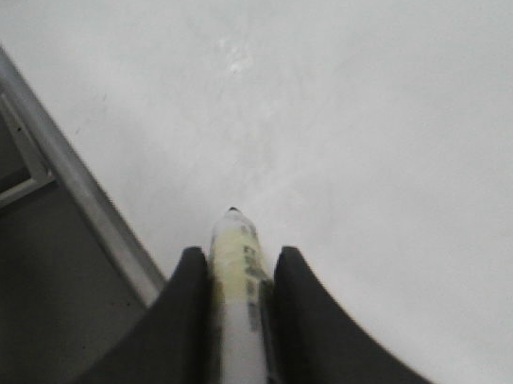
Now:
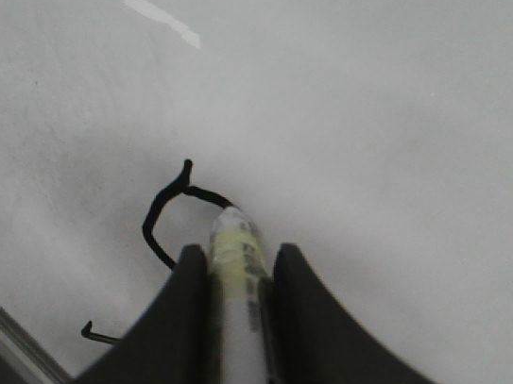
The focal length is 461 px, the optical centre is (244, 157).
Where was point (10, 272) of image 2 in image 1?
[173, 230]
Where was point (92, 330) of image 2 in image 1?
hidden
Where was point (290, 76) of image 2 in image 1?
[465, 94]
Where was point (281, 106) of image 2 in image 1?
[452, 117]
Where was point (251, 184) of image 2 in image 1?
[412, 181]
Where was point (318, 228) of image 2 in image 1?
[471, 228]
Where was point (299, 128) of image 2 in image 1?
[467, 138]
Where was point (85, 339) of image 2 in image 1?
hidden
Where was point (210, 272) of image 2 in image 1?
on the gripper
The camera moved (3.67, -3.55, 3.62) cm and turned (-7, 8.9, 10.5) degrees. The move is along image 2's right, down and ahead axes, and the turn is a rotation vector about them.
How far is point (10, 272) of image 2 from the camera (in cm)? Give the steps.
Match in image 1: (173, 230)
Lens distortion: small
With the camera's turn undone = (173, 230) rotated by (7, -8.9, -10.5) degrees = (109, 193)
Shift in x = 109 - 10 = 99 px
Pixels from centre = 109 - 244 = -135 px
Depth = (focal length * move right - pixels from centre * move ahead) / shift = (461 * 3.67 - (-135) * 3.62) / 99 = (1691.87 - (-488.7)) / 99 = 2180.57 / 99 = 22.0 cm
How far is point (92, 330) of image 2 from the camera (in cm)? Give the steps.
Match in image 1: hidden, so can't triangulate
Estimated depth ≈ 21.4 cm
